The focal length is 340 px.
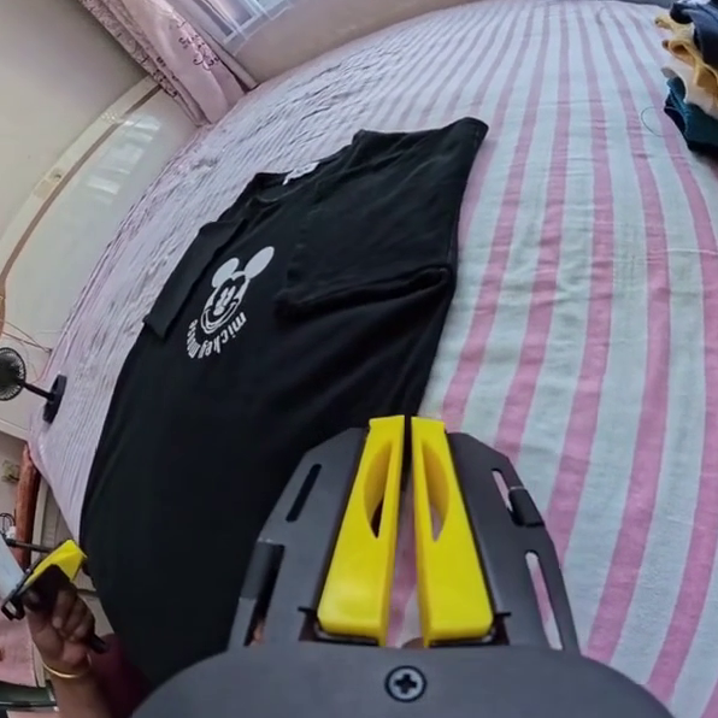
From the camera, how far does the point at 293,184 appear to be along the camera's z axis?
0.388 meters

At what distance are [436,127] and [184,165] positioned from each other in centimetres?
115.8

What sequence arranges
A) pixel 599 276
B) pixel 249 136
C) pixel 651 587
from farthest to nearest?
1. pixel 249 136
2. pixel 599 276
3. pixel 651 587

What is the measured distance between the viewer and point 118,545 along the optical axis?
0.279 metres

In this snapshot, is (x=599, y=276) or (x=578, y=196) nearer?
(x=599, y=276)

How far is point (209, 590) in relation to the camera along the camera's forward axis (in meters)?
0.185

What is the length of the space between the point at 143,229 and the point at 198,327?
2.833 ft

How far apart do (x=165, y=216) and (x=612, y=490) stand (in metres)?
1.050

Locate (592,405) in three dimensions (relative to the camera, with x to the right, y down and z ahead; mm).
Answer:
(97, 16, 118)

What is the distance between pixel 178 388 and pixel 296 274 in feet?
0.536

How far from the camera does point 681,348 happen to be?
10.4cm

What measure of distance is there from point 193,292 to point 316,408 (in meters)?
0.291

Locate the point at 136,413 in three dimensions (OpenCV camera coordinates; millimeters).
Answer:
(-272, 55, 361)

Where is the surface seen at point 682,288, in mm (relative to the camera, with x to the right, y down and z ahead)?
(153, -43, 114)

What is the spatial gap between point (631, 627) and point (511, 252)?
0.633ft

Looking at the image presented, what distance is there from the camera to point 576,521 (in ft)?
0.330

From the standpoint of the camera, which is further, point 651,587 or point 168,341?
point 168,341

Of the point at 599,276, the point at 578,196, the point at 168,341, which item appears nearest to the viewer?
the point at 599,276

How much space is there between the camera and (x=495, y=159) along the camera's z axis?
0.747 ft

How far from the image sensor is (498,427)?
13.8cm

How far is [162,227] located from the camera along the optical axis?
0.772m

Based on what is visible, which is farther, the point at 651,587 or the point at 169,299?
the point at 169,299

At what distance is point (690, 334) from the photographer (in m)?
0.104
